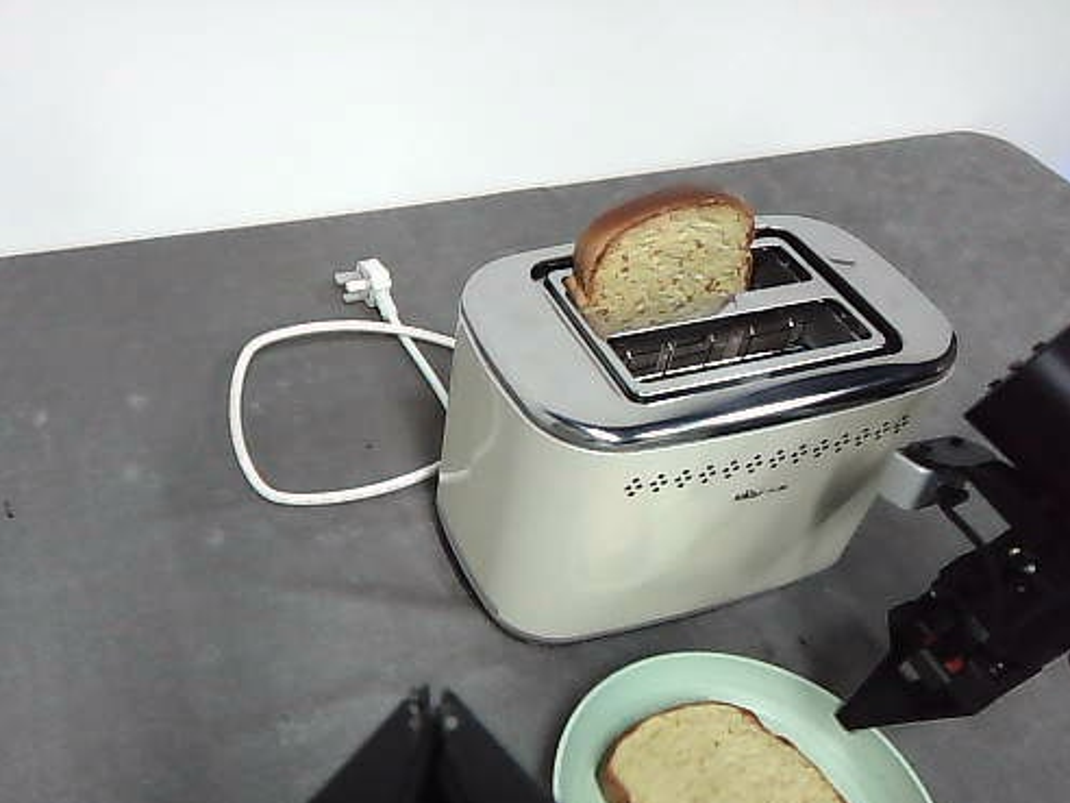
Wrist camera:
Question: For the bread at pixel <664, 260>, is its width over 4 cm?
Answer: Yes

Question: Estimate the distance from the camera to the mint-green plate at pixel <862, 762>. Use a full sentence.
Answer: The depth of the mint-green plate at pixel <862, 762> is 52.1 cm.

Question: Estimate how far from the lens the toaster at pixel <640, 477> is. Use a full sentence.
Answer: The range from the camera to the toaster at pixel <640, 477> is 46.6 cm.

